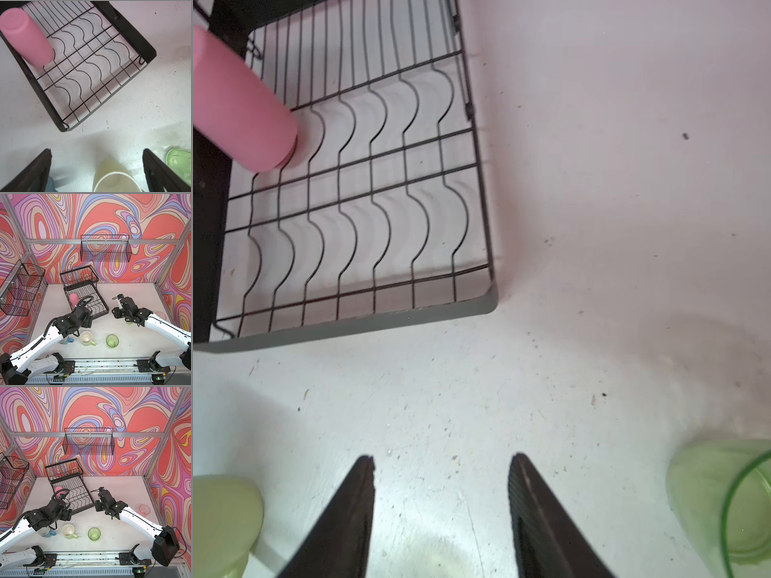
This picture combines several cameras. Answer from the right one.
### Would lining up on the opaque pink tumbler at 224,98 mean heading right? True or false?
false

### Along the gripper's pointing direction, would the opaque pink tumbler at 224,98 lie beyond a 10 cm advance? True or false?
true

